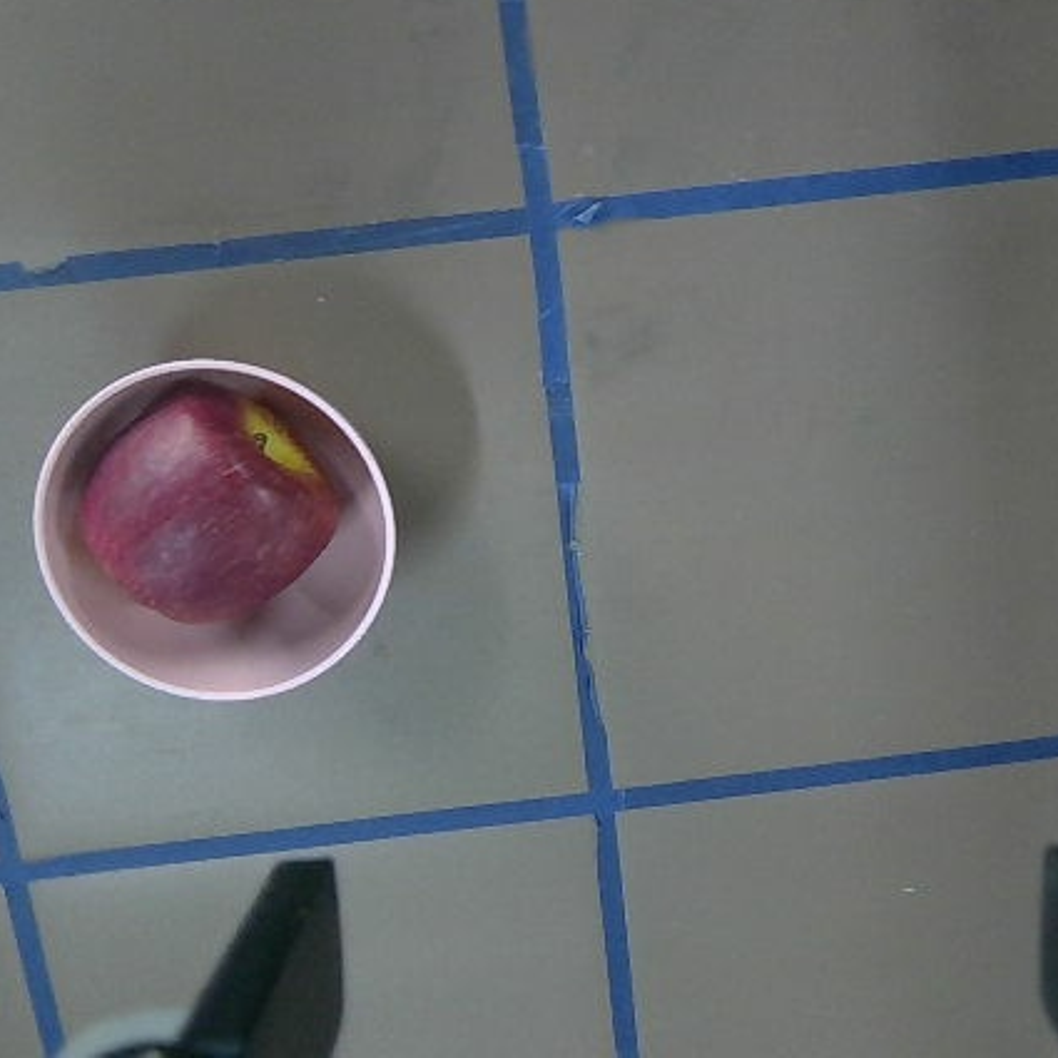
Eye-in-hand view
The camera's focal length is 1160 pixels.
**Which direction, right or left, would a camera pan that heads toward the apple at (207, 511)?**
Left.

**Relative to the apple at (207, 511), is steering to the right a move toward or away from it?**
Away from.

